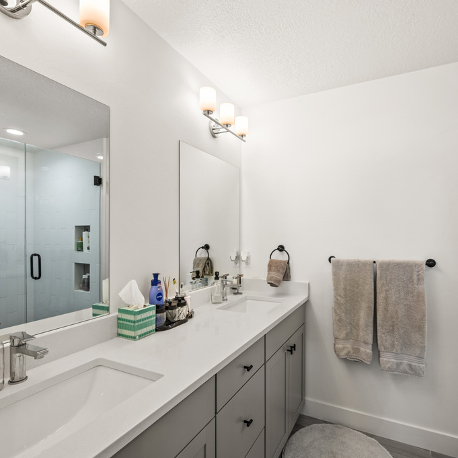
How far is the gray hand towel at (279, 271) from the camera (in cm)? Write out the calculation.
Opposite edges: (278, 259), (278, 287)
Real size: about 20.7 cm
Apparent size = 287 - 259 = 28 px
Focal length: about 290 px
Depth = focal length * real size / apparent size = 290 * 20.7 / 28 = 214.4 cm
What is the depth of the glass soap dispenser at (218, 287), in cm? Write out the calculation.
Opposite edges: (217, 271), (217, 303)
Real size: about 21.4 cm
Apparent size = 303 - 271 = 32 px
Depth = focal length * real size / apparent size = 290 * 21.4 / 32 = 193.9 cm
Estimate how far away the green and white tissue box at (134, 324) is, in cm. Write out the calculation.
Opposite edges: (117, 323), (155, 323)
Real size: about 16.7 cm
Apparent size = 155 - 117 = 38 px
Depth = focal length * real size / apparent size = 290 * 16.7 / 38 = 127.4 cm
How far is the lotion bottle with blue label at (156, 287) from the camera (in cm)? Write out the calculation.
Opposite edges: (156, 272), (156, 305)
Real size: about 16.1 cm
Apparent size = 305 - 272 = 33 px
Depth = focal length * real size / apparent size = 290 * 16.1 / 33 = 141.5 cm
